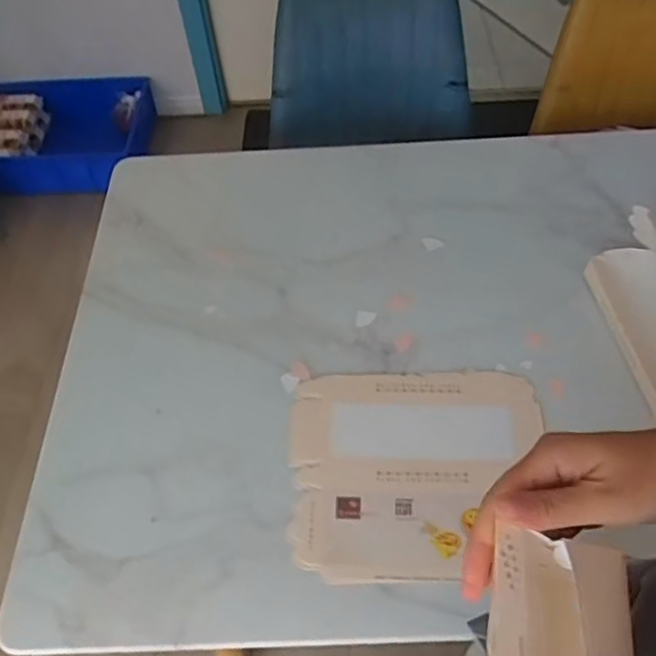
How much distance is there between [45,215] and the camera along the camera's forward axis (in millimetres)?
1902

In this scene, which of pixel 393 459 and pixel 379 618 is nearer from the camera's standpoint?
pixel 379 618

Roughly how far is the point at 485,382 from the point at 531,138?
0.461m

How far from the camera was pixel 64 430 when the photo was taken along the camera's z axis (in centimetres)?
73.5

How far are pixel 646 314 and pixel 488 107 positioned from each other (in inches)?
69.86

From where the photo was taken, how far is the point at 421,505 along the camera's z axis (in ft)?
2.243

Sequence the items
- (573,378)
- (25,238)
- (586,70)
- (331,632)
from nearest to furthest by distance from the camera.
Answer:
(331,632) < (573,378) < (586,70) < (25,238)

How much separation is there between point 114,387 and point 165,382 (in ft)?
0.205

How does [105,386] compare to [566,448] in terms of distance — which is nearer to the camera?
[566,448]

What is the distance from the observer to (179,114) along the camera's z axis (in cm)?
231.9

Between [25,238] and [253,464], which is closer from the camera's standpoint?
[253,464]

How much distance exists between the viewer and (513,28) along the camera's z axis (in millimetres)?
2511

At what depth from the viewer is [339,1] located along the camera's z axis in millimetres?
1054

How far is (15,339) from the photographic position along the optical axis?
169.9 centimetres

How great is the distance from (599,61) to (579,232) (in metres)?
0.455

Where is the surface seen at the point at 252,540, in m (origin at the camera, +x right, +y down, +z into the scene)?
(-0.081, 0.228, 0.670)

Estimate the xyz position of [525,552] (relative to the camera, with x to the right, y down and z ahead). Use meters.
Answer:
(0.099, 0.112, 0.311)

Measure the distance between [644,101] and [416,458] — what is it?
97.8cm

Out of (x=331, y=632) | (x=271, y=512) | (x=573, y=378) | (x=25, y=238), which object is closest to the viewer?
(x=331, y=632)

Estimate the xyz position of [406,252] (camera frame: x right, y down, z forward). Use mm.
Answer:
(112, -107, 893)

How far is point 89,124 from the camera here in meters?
2.245

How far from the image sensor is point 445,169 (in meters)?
0.967

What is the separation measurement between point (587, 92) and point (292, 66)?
0.579 metres
